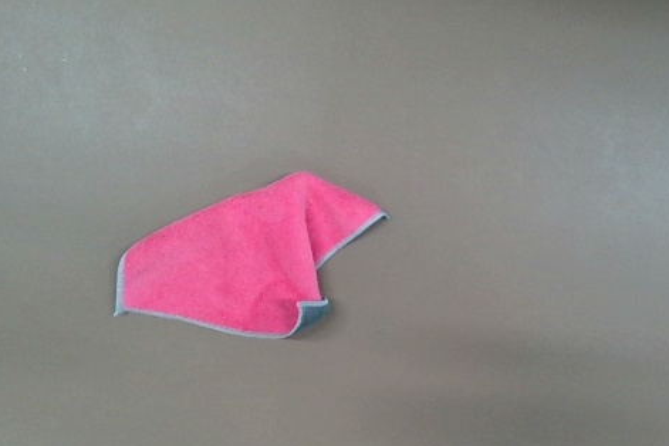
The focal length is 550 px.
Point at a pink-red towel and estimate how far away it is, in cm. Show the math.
Position in the image: (245, 266)
Edges: (147, 314), (384, 213)
Apparent span = sqrt((384 - 147)**2 + (314 - 213)**2) = 258 px
Physical span ~ 26.8 cm
Distance from the camera = focal length * physical span / apparent span = 550 * 26.8 / 258 = 57.1 cm
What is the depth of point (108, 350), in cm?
58.0
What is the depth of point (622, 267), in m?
0.596
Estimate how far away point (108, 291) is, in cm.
57.1
